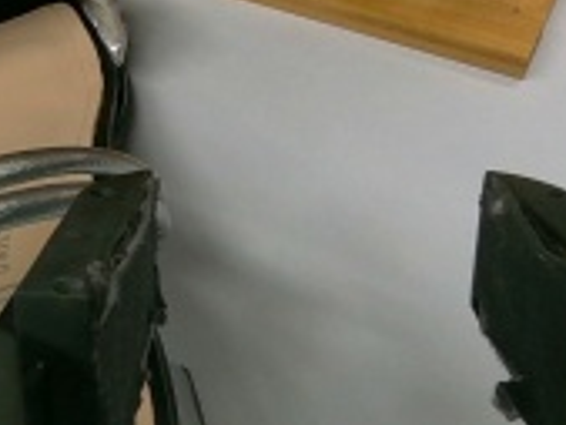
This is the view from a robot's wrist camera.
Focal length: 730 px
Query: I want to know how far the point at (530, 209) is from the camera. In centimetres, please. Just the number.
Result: 9.1
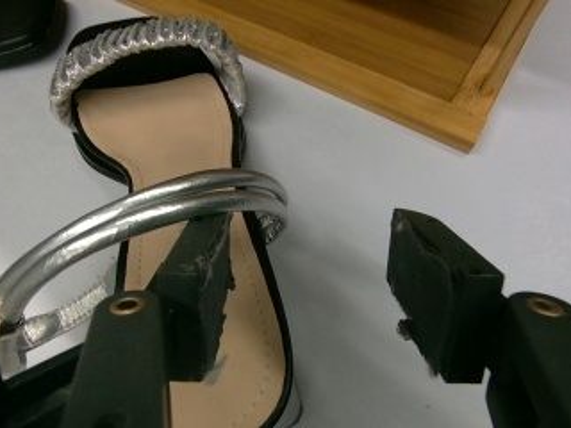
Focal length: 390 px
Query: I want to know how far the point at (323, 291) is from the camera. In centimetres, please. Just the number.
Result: 17.2
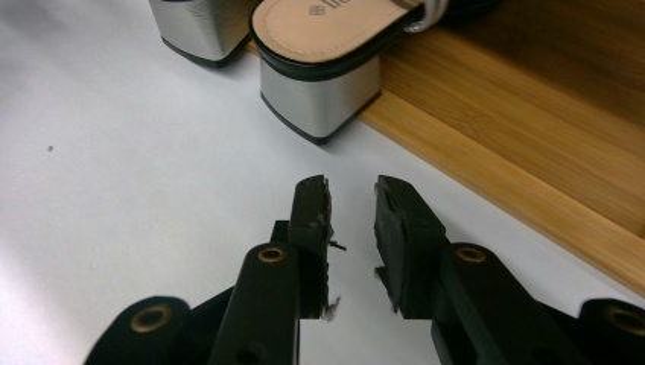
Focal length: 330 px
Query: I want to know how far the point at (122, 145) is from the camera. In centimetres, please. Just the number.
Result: 19.4
